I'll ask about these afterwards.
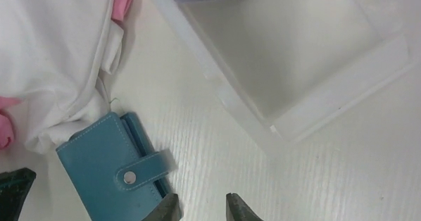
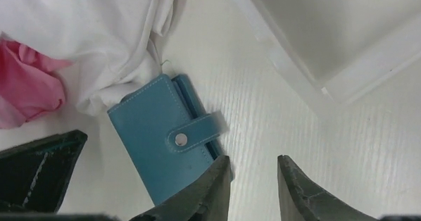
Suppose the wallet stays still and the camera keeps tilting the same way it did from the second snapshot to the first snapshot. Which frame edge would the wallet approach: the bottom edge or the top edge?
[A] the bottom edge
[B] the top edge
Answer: A
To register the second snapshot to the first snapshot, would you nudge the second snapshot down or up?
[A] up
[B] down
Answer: B
